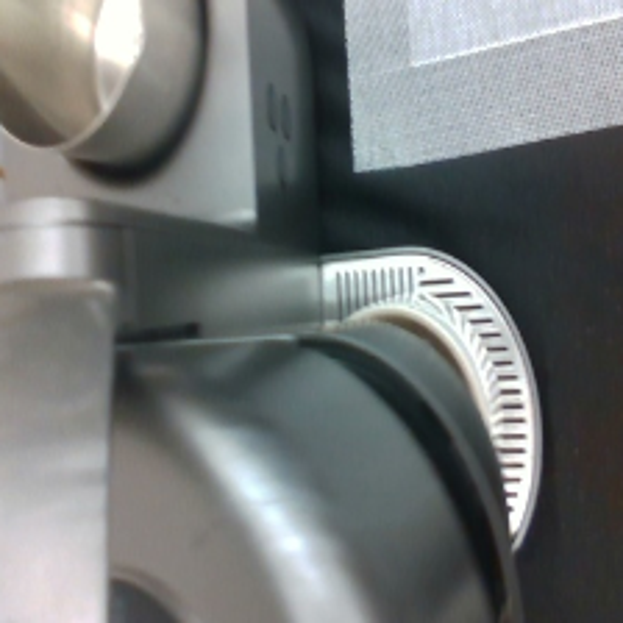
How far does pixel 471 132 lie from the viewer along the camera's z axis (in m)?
0.428

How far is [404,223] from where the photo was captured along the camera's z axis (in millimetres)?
438

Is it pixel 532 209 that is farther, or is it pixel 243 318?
pixel 532 209

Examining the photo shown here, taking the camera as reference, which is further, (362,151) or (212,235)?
(362,151)

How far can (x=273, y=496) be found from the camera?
0.156 metres

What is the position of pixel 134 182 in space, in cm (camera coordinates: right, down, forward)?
(-9.2, -4.3, 33.7)

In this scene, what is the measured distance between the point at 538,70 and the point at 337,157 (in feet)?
0.418

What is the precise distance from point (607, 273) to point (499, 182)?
0.238 feet

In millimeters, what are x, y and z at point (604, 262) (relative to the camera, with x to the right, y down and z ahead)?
(168, -20, 409)

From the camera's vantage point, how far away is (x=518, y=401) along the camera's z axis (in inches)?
15.71

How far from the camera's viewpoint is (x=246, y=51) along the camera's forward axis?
0.323 meters

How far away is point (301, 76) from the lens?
0.415 meters

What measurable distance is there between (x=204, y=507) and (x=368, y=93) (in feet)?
1.041

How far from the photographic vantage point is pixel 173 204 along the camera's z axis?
0.332 metres

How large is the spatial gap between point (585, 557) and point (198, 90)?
289 mm

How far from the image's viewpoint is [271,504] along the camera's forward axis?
6.10 inches

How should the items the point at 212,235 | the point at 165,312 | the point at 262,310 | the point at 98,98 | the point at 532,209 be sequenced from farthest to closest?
the point at 532,209
the point at 98,98
the point at 262,310
the point at 212,235
the point at 165,312

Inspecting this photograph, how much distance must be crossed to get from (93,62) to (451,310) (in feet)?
0.746

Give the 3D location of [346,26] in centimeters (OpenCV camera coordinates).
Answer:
(1.6, -12.4, 44.7)

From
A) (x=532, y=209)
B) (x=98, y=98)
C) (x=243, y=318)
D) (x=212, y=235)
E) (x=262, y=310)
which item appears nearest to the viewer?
(x=212, y=235)

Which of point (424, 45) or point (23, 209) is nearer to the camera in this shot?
point (23, 209)

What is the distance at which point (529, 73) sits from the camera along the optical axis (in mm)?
419

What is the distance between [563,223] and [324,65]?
0.165 m
